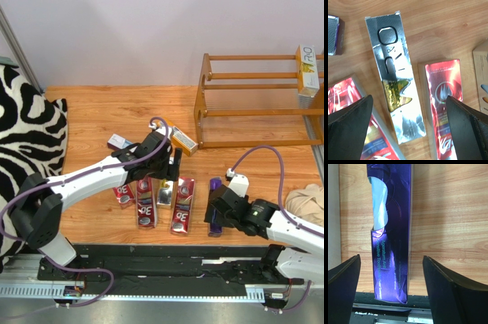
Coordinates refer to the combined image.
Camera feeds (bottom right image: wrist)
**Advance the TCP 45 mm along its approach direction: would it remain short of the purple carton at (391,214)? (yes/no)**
No

